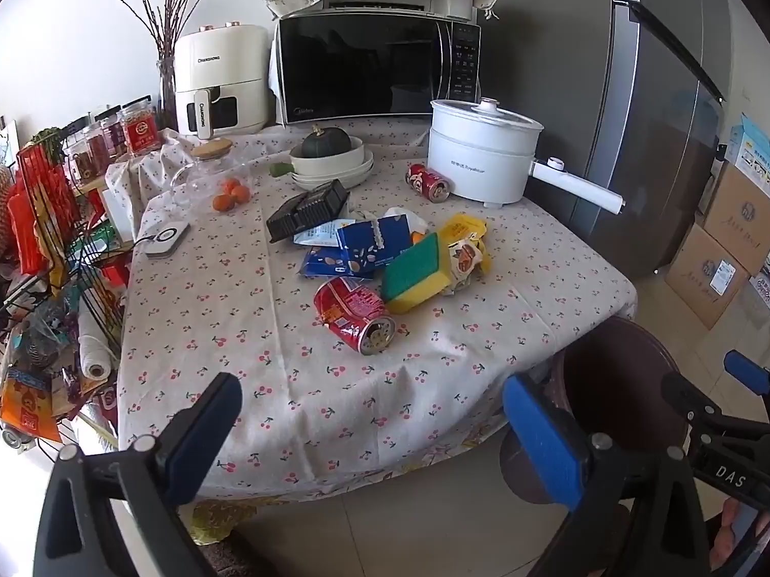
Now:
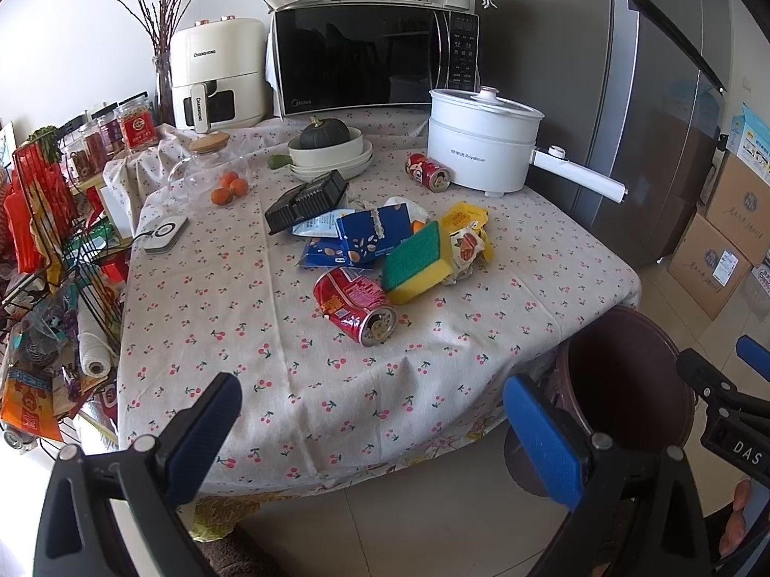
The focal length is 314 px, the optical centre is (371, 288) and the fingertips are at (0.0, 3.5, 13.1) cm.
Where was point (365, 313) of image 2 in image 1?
[365, 323]
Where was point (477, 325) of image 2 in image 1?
[474, 336]
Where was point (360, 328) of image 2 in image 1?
[359, 338]
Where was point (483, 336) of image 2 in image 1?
[480, 346]
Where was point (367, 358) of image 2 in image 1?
[366, 367]
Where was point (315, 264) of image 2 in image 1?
[316, 273]
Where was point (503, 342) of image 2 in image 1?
[500, 352]
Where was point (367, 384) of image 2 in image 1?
[365, 392]
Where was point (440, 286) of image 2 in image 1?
[438, 296]
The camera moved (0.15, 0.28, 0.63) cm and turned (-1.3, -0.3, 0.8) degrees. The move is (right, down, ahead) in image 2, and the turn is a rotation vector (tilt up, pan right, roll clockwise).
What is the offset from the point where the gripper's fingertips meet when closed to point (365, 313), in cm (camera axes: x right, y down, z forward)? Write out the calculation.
Same point in image 1: (365, 323)
Lens distortion: small
Without the rotation = (365, 323) rotated by (1.3, 0.3, -0.8) degrees = (367, 316)
Shift in y = 316 − 313 = 3 px, too small to triangulate
Depth ≈ 29.0 cm
Right of the camera = (x − centre x) × depth ÷ focal length = (365 − 371) × 29.0 ÷ 314 = -0.6 cm
Down from the camera = (y − centre y) × depth ÷ focal length = (313 − 288) × 29.0 ÷ 314 = 2.3 cm
Offset = (right, down, depth) − fingertips = (-0.6, 2.3, 29.0) − (0.0, 3.5, 13.1) = (-0.6, -1.2, 15.9) cm
Between the fingers? no
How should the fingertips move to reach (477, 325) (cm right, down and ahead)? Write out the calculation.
Same point in image 1: (474, 336)
Lens distortion: small
Without the rotation = (474, 336) rotated by (1.3, 0.3, -0.8) degrees = (476, 327)
Shift in y = 327 − 325 = 2 px, too small to triangulate
Depth ≈ 31.4 cm
Right of the camera ≈ 11.1 cm
Down from the camera ≈ 4.0 cm
Offset = (right, down, depth) − fingertips = (11.1, 4.0, 31.4) − (0.0, 3.5, 13.1) = (11.1, 0.5, 18.3) cm
Between the fingers? no
